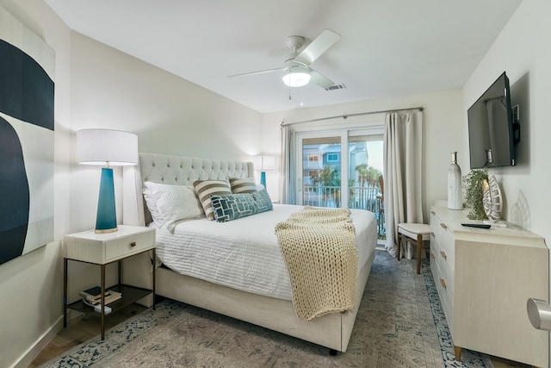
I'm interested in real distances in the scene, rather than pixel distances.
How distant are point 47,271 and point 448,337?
9.80ft

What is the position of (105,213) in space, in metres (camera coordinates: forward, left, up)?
(2.14, 1.40, -0.24)

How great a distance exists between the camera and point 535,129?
168 cm

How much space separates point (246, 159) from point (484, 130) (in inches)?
134

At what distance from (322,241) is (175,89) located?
8.75 feet

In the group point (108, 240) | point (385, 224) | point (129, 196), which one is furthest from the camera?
point (385, 224)

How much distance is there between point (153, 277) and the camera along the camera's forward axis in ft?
7.55

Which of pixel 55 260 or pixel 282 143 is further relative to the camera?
pixel 282 143

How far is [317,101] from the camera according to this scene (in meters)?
4.34

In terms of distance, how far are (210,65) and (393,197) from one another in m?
3.15

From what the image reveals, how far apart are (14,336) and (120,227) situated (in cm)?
96

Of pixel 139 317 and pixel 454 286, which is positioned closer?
pixel 454 286

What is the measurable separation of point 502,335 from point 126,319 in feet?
8.79

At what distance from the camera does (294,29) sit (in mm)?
2180

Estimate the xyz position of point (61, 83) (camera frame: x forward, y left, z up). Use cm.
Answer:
(203, 167, 79)

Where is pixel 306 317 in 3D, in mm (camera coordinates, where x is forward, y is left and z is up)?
(1673, -197, -861)

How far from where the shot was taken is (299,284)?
1694 millimetres

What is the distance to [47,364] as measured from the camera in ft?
5.36

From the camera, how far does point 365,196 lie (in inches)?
178

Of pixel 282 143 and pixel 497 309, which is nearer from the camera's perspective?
pixel 497 309

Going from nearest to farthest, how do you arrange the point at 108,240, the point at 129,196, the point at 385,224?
the point at 108,240
the point at 129,196
the point at 385,224

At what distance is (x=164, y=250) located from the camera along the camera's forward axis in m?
2.29

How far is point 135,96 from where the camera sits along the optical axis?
8.98 feet
